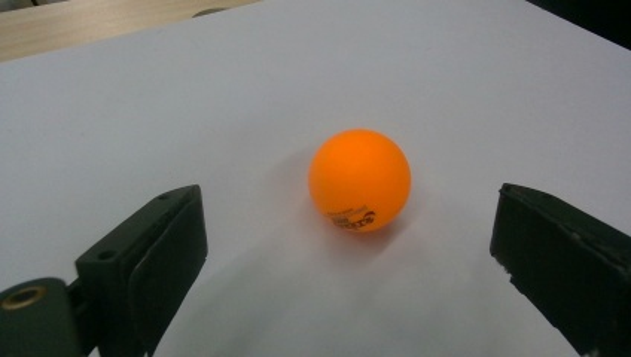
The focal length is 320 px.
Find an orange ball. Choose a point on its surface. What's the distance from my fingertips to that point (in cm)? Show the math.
Where the fingertips would meet: at (343, 200), depth ≈ 11.4 cm
Orange ball: at (360, 177), depth ≈ 11.1 cm
Forward = object depth - fingertip depth = 11.1 - 11.4 = -0.3 cm
Right of the fingertips ≈ 0.6 cm
Down from the fingertips ≈ -0.8 cm
Straight-line distance = √(forward² + right² + down²) = √((-0.3)² + 0.6² + (-0.8)²) = 1.0 cm
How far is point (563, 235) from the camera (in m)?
0.063
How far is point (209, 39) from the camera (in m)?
0.206
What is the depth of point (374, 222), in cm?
11.6
